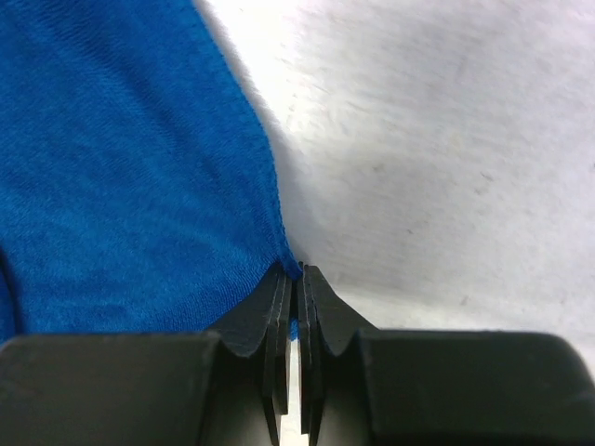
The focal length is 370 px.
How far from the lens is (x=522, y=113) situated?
0.114 meters

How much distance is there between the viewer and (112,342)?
33 millimetres

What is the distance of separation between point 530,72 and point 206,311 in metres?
0.144

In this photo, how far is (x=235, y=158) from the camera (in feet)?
0.406

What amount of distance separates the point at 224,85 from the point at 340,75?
0.121ft

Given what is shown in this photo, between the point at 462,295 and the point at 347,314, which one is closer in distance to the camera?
the point at 347,314

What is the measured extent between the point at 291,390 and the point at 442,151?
143 millimetres

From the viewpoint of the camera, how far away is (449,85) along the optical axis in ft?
0.371

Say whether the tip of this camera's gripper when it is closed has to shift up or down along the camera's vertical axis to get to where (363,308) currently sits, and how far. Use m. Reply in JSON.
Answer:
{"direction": "down", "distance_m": 0.020}

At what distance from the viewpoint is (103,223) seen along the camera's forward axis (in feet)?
0.458

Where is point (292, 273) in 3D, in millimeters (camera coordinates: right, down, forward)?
(-1, 19, 136)

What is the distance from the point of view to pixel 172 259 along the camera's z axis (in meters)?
0.146

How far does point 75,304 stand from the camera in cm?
15.7

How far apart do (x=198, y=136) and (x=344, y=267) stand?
7.7 cm

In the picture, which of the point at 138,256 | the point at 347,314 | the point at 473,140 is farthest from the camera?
the point at 138,256

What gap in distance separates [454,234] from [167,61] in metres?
0.116

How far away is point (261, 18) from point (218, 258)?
0.281ft

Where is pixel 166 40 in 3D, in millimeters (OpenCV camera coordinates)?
(-38, -54, 108)

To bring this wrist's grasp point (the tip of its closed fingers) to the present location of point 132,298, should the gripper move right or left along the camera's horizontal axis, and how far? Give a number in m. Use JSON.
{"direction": "left", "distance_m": 0.067}

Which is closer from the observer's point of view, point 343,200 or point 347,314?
point 347,314

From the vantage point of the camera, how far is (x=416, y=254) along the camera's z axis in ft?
0.474

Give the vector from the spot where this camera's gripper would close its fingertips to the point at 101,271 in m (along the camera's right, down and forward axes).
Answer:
(-0.077, 0.002, 0.000)

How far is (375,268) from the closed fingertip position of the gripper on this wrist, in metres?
0.035

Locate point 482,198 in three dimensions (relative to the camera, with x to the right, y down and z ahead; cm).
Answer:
(6.7, -0.8, 13.0)

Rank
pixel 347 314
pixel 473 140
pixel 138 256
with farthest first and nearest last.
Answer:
pixel 138 256 > pixel 473 140 > pixel 347 314

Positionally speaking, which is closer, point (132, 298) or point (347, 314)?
point (347, 314)

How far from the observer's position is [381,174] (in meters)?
0.130
